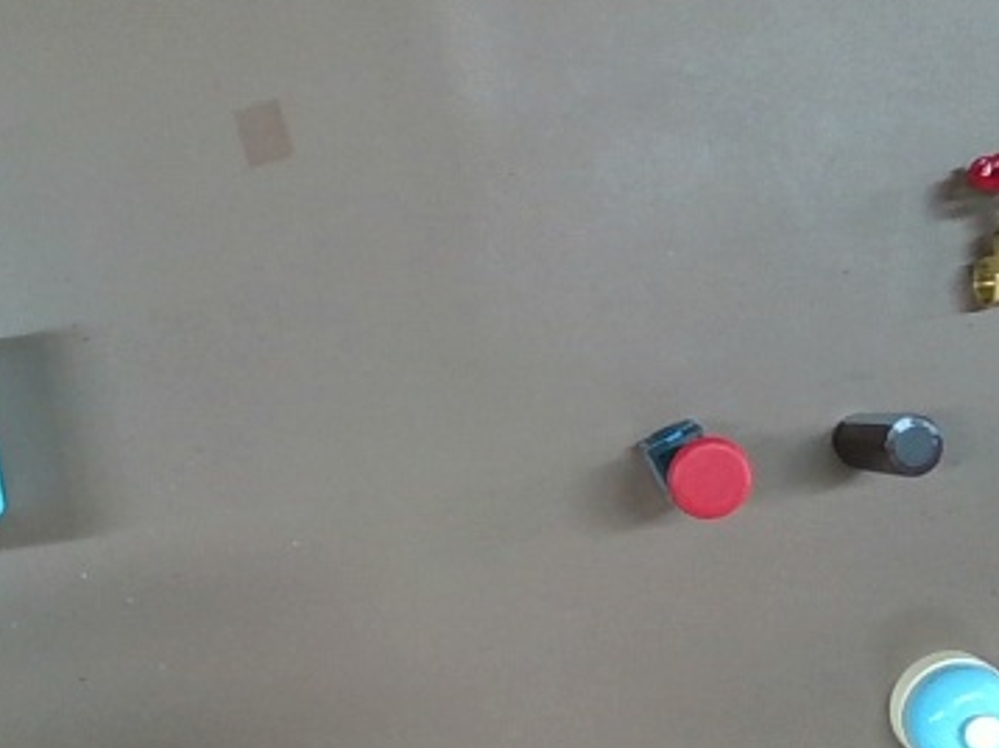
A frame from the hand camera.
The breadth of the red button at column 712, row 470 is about 3.9 centimetres.
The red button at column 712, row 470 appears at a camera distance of 50.0 centimetres.
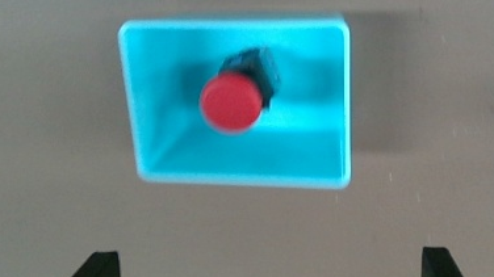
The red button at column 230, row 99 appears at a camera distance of 31.0 centimetres.
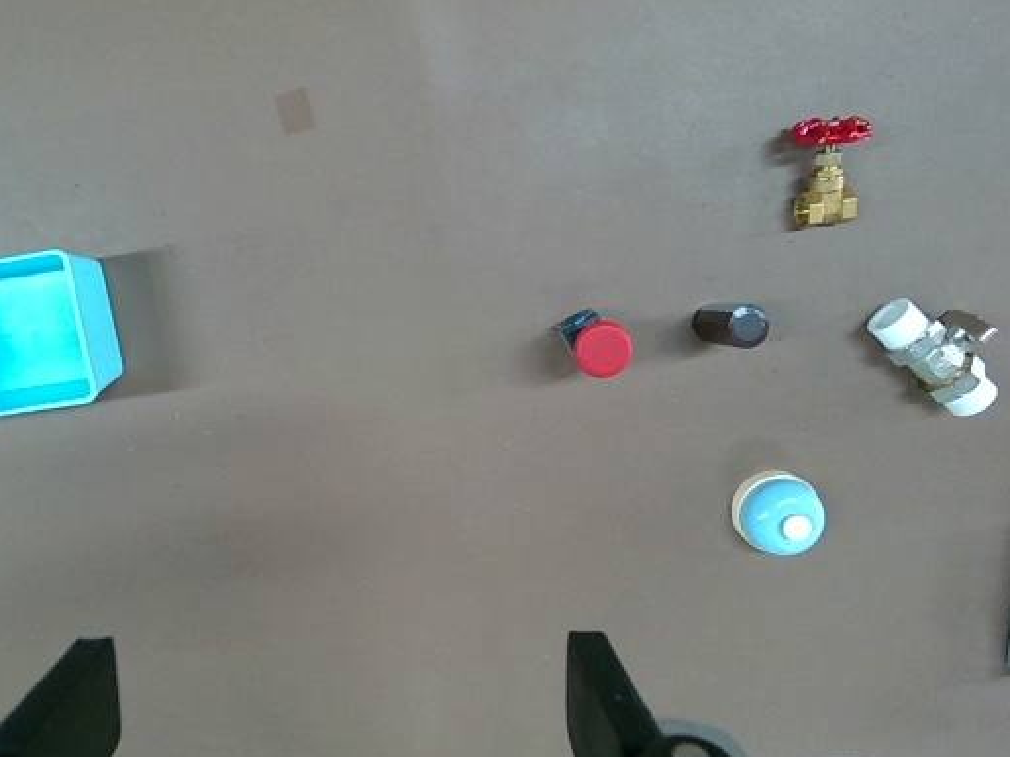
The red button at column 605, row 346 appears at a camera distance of 50.7 centimetres.
